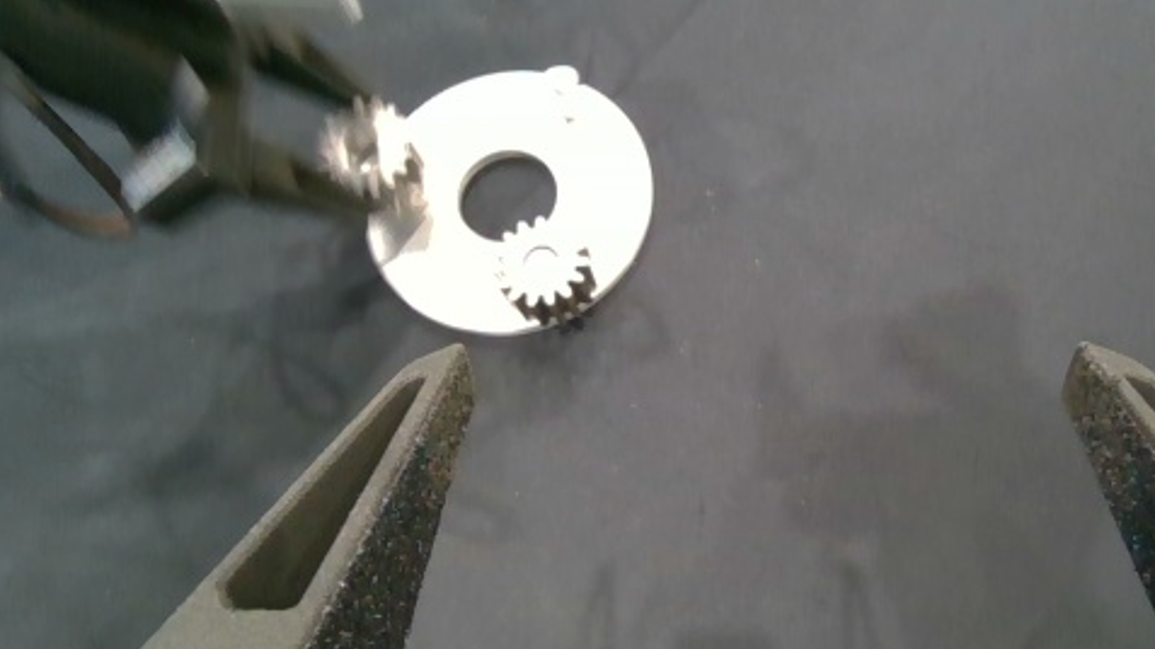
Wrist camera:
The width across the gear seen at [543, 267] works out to 2 inches.
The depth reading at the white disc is 16 inches.
